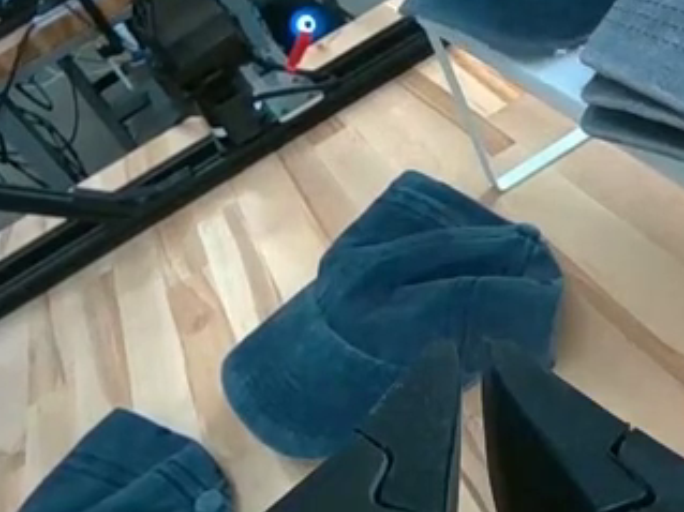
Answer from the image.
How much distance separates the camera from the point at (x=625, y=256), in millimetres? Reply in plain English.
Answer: The point at (x=625, y=256) lies at roughly 423 millimetres from the camera.
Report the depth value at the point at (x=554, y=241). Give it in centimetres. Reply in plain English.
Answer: Measured from the camera, the point at (x=554, y=241) is 46.0 centimetres away.
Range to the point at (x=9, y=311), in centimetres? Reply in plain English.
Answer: Along the camera's viewing axis, the point at (x=9, y=311) is 73.0 centimetres out.
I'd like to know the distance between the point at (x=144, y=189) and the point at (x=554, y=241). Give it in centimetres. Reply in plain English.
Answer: distance from the point at (x=144, y=189) to the point at (x=554, y=241) is roughly 44.3 centimetres
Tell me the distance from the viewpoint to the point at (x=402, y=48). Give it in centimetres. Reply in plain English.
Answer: In this image, the depth of the point at (x=402, y=48) is roughly 73.3 centimetres.
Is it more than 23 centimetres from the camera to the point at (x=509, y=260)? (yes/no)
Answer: Yes
